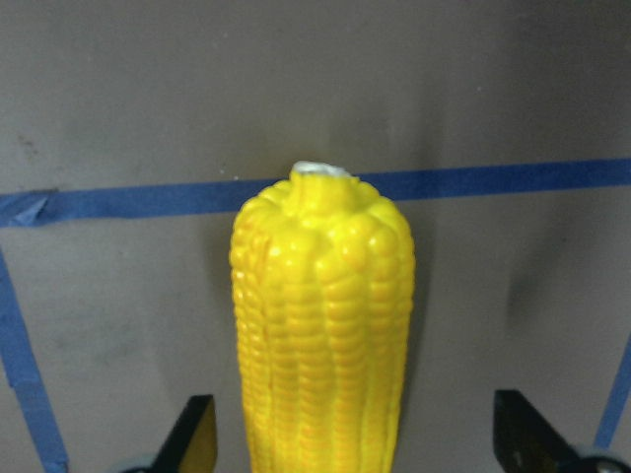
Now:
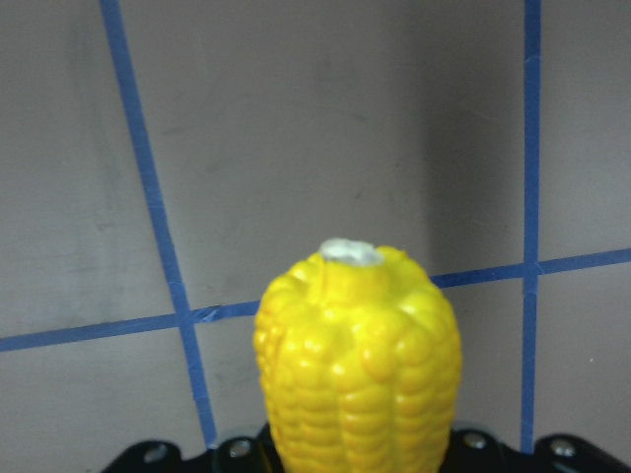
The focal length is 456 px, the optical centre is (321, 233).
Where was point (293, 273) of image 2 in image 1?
moved
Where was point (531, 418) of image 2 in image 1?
[615, 426]
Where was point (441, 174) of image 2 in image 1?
out of view
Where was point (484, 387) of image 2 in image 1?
[559, 379]
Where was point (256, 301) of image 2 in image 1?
[144, 186]
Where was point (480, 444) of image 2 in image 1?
on the gripper
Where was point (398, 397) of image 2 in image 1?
moved
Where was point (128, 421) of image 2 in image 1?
out of view
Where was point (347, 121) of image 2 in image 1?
out of view
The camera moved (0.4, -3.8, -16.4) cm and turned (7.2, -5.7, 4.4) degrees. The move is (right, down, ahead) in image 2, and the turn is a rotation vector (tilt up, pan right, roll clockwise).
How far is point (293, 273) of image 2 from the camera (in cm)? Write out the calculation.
Match in image 1: it moved, so can't triangulate
Depth ~ 11.1 cm
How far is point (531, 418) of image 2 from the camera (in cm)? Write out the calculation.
Match in image 1: (615, 426)
Lens distortion: small
Corrected for the turn = (615, 426) rotated by (-7.2, 5.7, -4.4) degrees = (725, 487)
Parallax in x = 725 - 531 = 194 px
Pixels from centre = 725 - 321 = 404 px
Depth = (focal length * move right - pixels from centre * move ahead) / parallax = (456 * 0.4 - 404 * (-16.4)) / 194 = (182.4 - (-6625.6)) / 194 = 6808 / 194 = 35.1 cm
